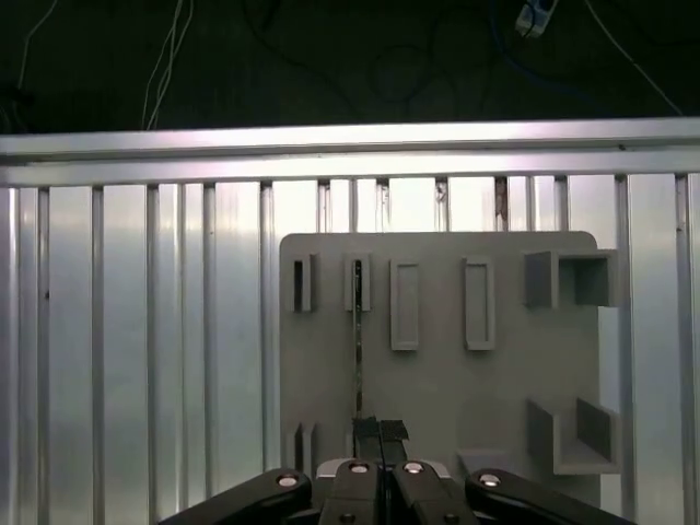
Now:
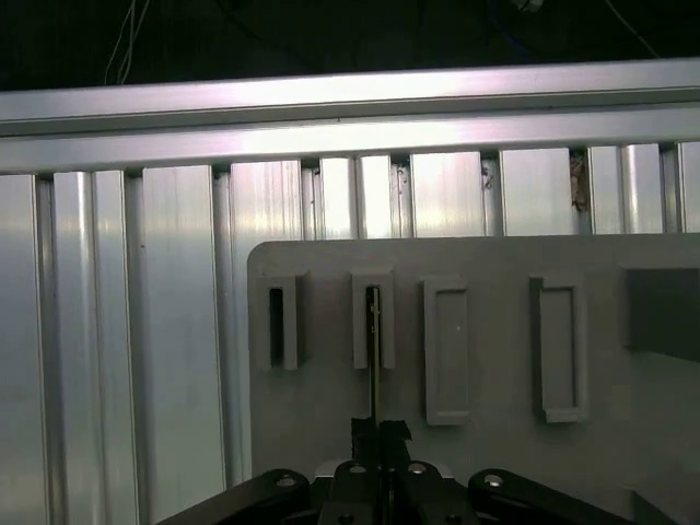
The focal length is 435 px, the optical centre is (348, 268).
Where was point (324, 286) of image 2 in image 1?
[329, 261]
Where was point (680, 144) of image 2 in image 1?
[569, 176]
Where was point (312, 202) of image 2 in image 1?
[324, 208]
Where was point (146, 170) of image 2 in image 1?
[217, 183]
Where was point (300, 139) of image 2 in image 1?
[318, 166]
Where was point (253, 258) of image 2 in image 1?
[283, 243]
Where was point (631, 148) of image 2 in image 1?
[536, 178]
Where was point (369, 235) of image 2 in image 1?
[359, 230]
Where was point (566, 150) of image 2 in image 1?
[492, 178]
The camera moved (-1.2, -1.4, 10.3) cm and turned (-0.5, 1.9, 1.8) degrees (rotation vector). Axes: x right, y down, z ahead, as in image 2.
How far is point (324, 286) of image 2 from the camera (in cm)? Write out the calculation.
Same point in image 1: (329, 261)
Lens distortion: small
Without the rotation = (329, 261) rotated by (0.5, -1.9, -1.8) degrees = (314, 258)
Shift in y = 258 − 286 = -28 px
Pixels from centre = 258 − 268 = -10 px
Depth = (focal length × move down − pixels from centre × move ahead) ÷ shift = (435 × (-1.4) − (-10) × 10.3) ÷ (-28) = (-609 − (-103)) ÷ (-28) = -506 ÷ (-28) = 18.1 cm
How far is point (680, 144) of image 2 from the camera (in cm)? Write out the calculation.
Same point in image 1: (569, 176)
Lens distortion: small
Without the rotation = (569, 176) rotated by (0.5, -1.9, -1.8) degrees = (549, 167)
Shift in x = 549 − 680 = -131 px
Pixels from centre = 549 − 348 = 201 px
Depth = (focal length × move right − pixels from centre × move ahead) ÷ shift = (435 × (-1.2) − 201 × 10.3) ÷ (-131) = (-522 − 2070.3) ÷ (-131) = -2592.3 ÷ (-131) = 19.8 cm
